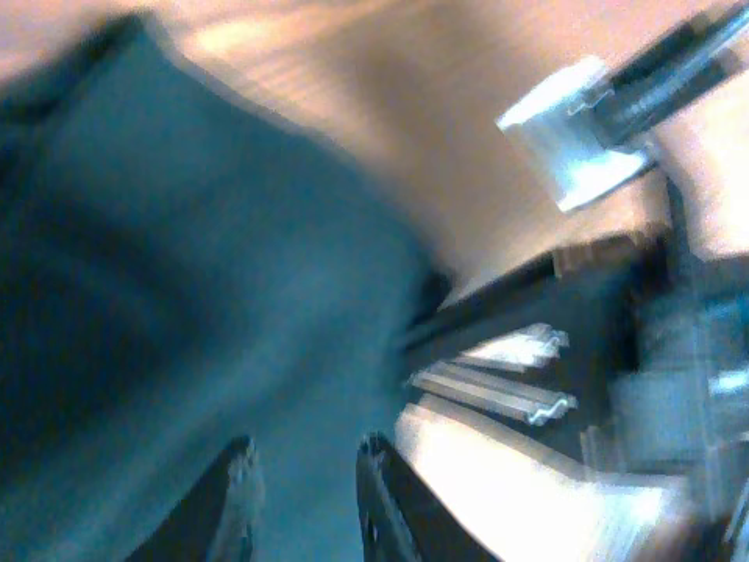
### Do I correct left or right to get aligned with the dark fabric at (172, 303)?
Left.

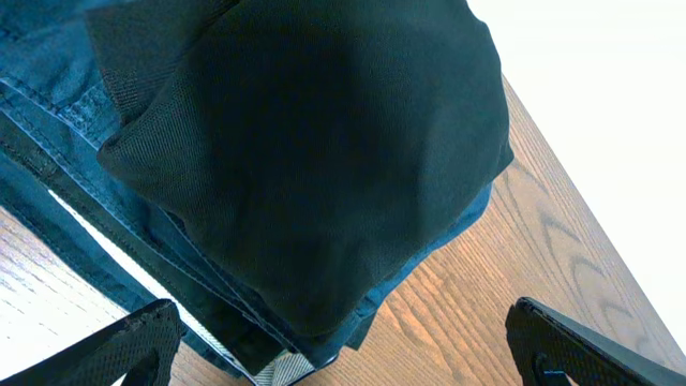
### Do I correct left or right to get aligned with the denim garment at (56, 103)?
Left.

